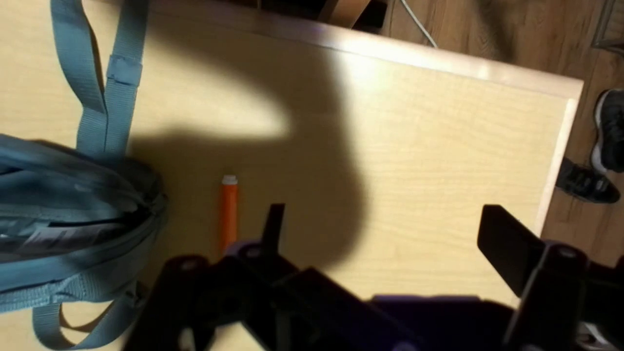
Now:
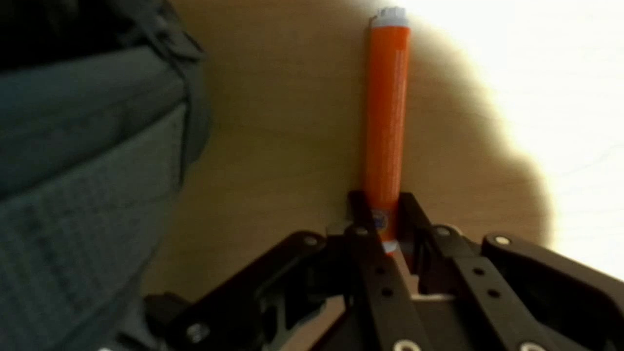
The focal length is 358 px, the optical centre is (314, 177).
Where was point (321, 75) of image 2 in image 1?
[208, 196]
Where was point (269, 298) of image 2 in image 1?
on the gripper
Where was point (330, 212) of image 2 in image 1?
[205, 253]
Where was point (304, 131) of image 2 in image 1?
[197, 217]
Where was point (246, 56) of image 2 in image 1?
[176, 185]
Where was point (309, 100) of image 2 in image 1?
[201, 205]
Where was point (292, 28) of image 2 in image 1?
[198, 176]
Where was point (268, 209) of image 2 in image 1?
[176, 248]
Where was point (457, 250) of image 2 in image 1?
on the gripper
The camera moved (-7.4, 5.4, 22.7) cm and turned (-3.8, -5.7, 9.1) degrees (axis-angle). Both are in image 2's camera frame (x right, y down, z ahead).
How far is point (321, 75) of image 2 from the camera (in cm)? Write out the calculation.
In image 1: (208, 196)
Lens distortion: small
With the camera's turn undone = (208, 196) rotated by (3.8, 5.7, -9.1) degrees = (248, 185)
Disparity in y = 185 - 75 = 110 px
Pixels from centre = 185 - 177 = 8 px
Depth = (focal length * move down - pixels from centre * move ahead) / disparity = (358 * 5.4 - 8 * 22.7) / 110 = (1933.2 - 181.6) / 110 = 1751.6 / 110 = 15.9 cm
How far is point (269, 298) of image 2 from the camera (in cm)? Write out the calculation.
In image 1: it moves with the camera, so can't triangulate
Depth by eye: about 9.6 cm
